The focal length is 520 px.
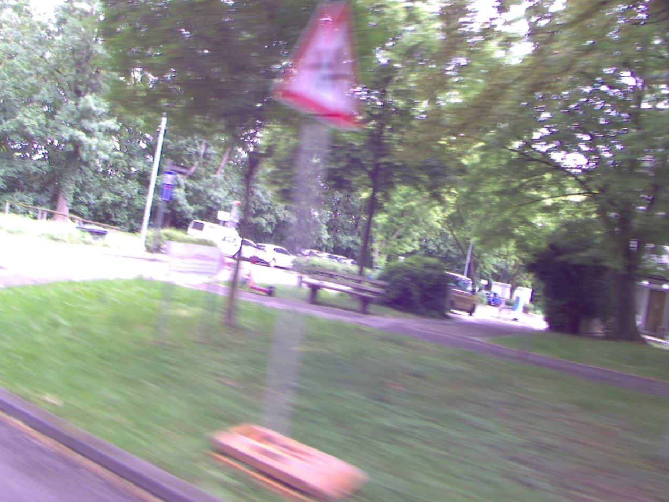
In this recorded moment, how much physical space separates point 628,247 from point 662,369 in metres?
9.86

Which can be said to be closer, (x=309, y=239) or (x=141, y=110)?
(x=141, y=110)

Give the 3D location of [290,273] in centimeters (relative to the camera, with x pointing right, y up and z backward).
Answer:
(-249, -119, -2958)

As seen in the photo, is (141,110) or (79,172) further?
(79,172)

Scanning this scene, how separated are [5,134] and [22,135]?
56.3 inches

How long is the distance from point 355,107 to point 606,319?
21854 mm

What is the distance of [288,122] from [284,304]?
5050mm

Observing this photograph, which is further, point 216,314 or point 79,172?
point 79,172

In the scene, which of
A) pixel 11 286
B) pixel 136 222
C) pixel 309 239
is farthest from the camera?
pixel 309 239

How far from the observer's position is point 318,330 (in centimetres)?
891

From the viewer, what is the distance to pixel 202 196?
3906 centimetres

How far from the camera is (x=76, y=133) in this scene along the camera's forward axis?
27863 mm

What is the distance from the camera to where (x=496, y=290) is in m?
63.0

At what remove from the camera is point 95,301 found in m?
8.17

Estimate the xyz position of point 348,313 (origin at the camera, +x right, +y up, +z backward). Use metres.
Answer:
(0.32, -1.44, -12.50)

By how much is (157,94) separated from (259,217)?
44.5 meters

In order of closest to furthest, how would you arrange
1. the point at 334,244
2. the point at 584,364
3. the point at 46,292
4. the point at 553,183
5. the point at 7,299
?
the point at 7,299 → the point at 46,292 → the point at 584,364 → the point at 553,183 → the point at 334,244

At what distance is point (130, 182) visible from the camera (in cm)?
3379

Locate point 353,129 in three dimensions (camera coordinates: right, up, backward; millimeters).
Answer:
(130, 806, -3603)

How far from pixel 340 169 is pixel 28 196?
884 inches

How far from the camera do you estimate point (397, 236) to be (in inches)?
1512

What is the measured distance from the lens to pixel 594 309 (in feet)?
73.2

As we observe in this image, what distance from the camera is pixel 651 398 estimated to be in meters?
7.58
